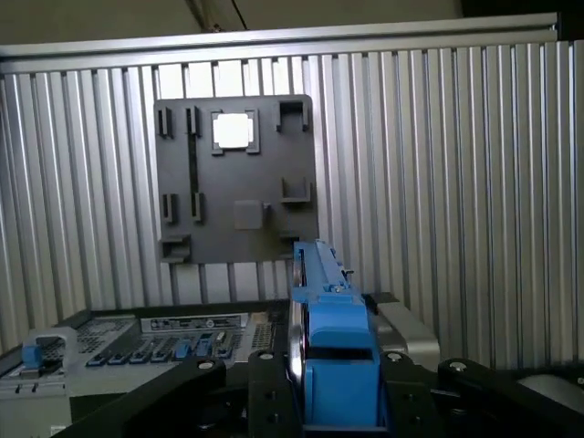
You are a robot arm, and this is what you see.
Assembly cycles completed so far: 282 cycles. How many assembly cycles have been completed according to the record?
282 cycles
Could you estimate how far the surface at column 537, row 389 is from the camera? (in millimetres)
482 mm
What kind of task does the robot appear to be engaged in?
Apparently a parts handling or assembly task
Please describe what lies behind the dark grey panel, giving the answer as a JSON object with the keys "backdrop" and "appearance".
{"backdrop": "ribbed wall", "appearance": "silvery, metallic-looking, with vertical grooves"}
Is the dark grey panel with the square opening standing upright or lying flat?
Standing upright
